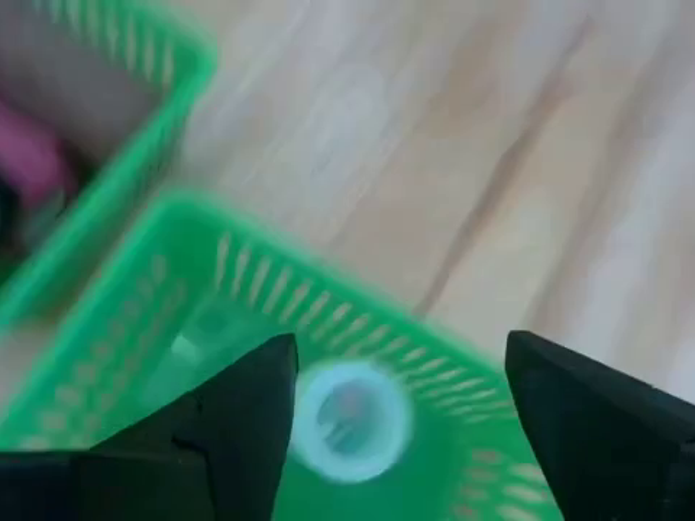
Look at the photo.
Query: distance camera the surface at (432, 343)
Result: ~15.1 cm
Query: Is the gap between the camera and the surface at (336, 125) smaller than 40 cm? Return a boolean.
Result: true
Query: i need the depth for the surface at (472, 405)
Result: ~17.3 cm
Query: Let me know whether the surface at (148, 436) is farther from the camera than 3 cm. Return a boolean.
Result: true
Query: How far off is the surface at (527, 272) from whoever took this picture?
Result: ~21.5 cm
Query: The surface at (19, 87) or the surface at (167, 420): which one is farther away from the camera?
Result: the surface at (19, 87)
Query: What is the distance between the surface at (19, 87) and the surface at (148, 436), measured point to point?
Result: ~13.7 cm
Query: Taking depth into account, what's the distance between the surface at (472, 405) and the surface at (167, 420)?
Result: ~13.3 cm
